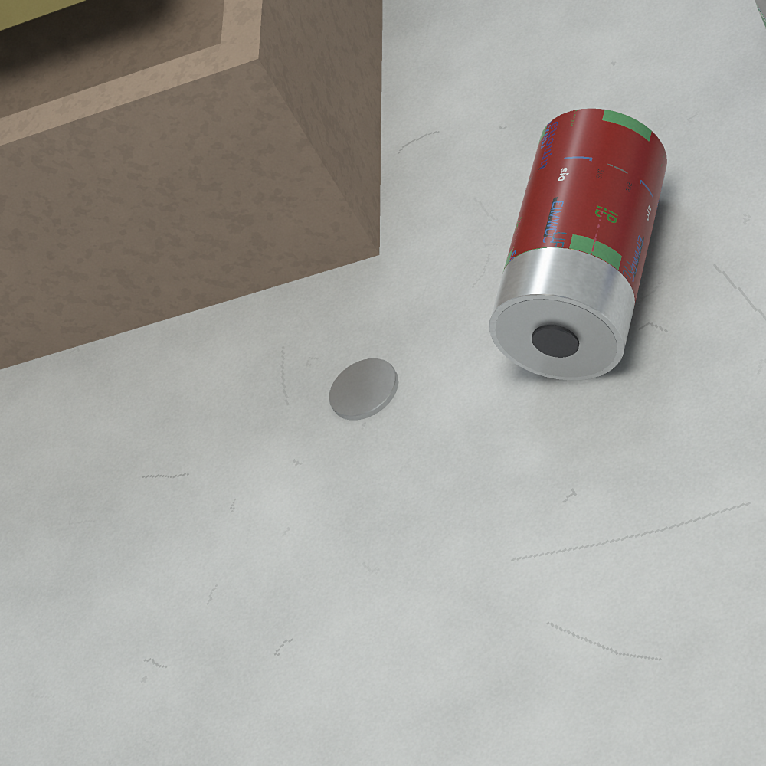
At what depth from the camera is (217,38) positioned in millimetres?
710

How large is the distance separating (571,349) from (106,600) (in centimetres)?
13.5

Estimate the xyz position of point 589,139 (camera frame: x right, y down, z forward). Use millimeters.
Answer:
(51, -60, 566)

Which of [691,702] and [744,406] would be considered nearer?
[691,702]

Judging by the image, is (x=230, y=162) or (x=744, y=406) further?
(x=230, y=162)

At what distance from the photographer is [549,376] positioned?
563mm

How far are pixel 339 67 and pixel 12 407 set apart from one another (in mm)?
132

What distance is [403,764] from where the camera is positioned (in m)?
0.511

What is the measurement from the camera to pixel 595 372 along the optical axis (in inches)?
21.92

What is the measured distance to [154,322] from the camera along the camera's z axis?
2.103 ft

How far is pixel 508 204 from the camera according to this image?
2.008 feet

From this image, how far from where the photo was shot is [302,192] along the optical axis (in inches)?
23.76

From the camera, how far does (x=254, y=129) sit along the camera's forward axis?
58.7cm

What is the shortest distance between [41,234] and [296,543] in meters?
0.117

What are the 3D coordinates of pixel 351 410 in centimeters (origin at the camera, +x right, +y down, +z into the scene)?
(-0.8, 0.7, 58.5)

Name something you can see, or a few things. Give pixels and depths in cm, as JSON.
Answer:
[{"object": "battery", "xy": [579, 245], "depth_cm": 54.6}]

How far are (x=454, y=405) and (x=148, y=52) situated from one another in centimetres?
20.5

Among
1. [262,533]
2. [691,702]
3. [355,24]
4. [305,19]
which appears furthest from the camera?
[355,24]
